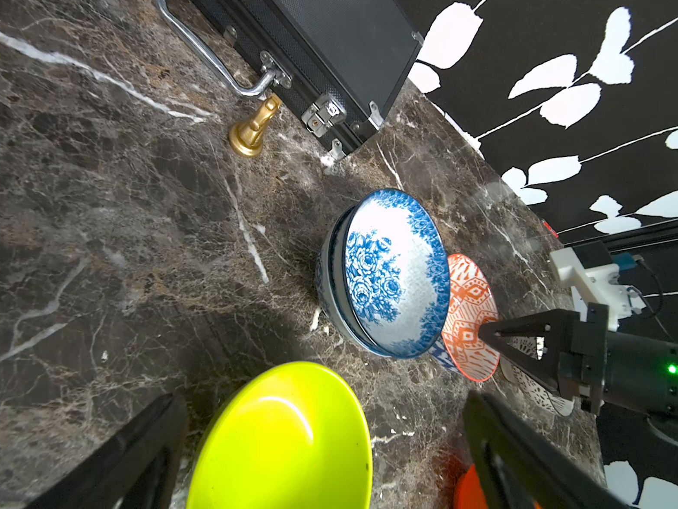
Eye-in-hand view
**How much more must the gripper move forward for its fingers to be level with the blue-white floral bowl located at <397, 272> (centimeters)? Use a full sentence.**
Counting only the direction the gripper points, the blue-white floral bowl located at <397, 272> is ahead of the jaw tips by 16.8 cm.

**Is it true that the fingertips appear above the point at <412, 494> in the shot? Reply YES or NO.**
YES.

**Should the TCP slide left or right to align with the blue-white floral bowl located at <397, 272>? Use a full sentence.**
From the hand's current position, the blue-white floral bowl located at <397, 272> is to the right.

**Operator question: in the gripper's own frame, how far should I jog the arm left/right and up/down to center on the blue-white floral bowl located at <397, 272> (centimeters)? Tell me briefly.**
Go 6.8 cm to the right and 5.8 cm down.

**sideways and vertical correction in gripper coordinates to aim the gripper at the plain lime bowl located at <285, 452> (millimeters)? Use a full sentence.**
The gripper should go 27 mm to the left and 120 mm down.

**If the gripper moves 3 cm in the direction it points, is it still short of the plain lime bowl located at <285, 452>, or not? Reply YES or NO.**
YES

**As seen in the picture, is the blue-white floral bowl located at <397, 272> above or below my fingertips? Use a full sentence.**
The blue-white floral bowl located at <397, 272> appears above the fingertips in the picture.

